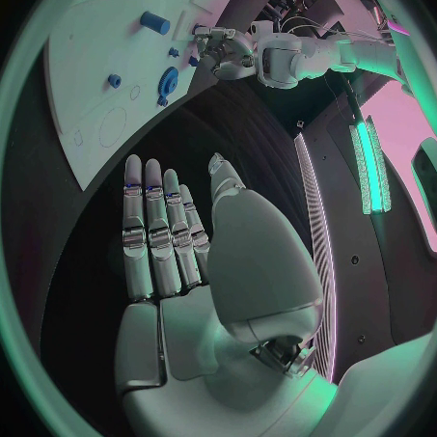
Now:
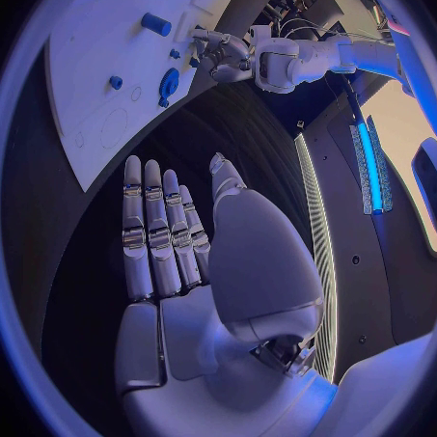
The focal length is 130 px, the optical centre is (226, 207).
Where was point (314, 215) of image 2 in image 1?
[313, 214]
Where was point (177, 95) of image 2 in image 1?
[176, 94]
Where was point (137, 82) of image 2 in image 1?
[136, 81]
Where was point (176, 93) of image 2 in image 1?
[175, 91]
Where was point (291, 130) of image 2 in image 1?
[291, 130]
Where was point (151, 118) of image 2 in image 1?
[150, 117]
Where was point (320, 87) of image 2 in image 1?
[320, 86]
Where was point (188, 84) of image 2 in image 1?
[187, 83]
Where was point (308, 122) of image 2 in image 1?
[307, 122]
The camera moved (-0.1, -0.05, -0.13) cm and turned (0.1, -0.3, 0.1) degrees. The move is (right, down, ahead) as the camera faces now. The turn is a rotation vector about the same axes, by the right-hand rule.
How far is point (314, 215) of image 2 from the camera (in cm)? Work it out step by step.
Same point in image 1: (313, 214)
Lens distortion: too large to triangulate
Estimated depth ≈ 136.5 cm
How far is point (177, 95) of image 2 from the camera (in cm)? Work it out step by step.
Same point in image 1: (176, 94)
Lens distortion: too large to triangulate
Estimated depth ≈ 31.7 cm
